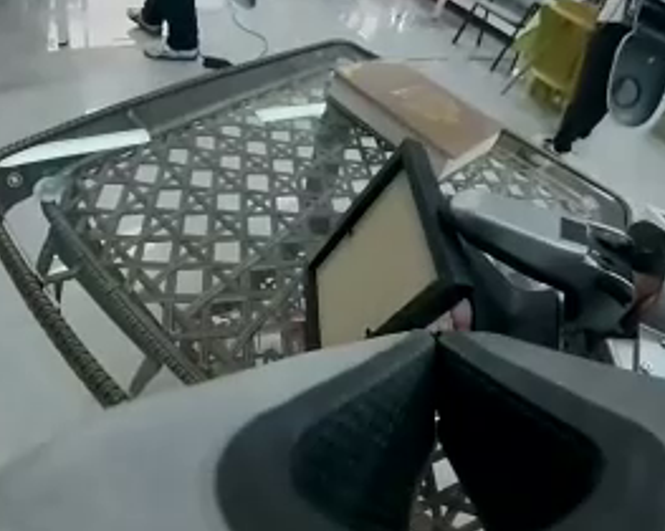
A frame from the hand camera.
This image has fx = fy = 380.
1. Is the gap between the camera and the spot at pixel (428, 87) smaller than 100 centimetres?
Yep
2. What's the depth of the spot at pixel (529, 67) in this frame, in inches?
77.0
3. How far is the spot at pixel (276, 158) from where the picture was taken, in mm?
424
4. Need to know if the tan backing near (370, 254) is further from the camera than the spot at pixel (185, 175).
Nope
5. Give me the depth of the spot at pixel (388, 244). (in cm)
23.3
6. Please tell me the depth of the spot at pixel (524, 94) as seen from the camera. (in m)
2.245
